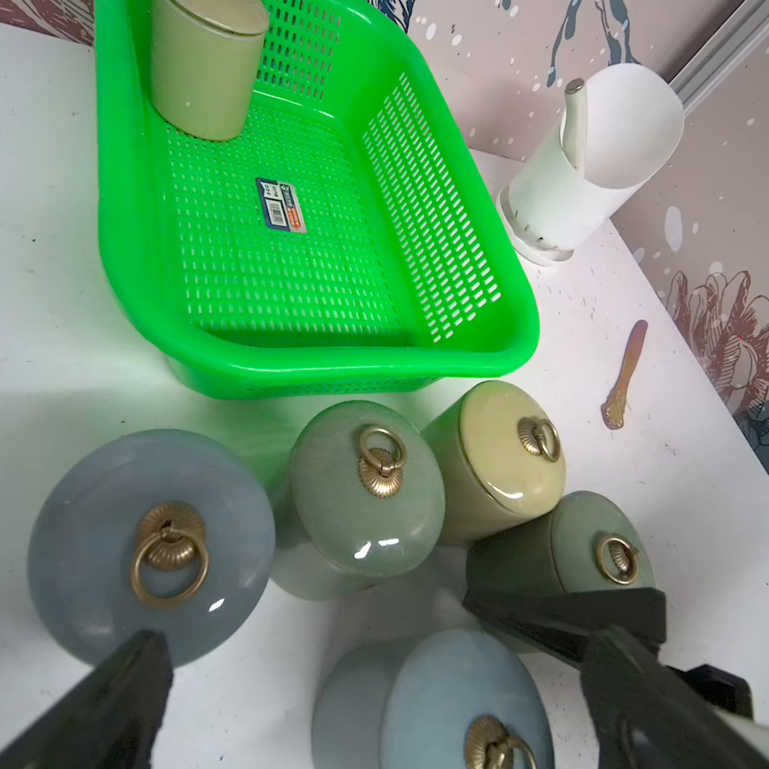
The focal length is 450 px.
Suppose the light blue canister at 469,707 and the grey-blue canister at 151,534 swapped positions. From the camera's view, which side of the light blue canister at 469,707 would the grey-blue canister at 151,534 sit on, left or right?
right
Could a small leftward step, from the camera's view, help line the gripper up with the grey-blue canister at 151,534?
yes
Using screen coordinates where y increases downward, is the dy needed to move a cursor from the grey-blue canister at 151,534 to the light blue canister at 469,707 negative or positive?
positive
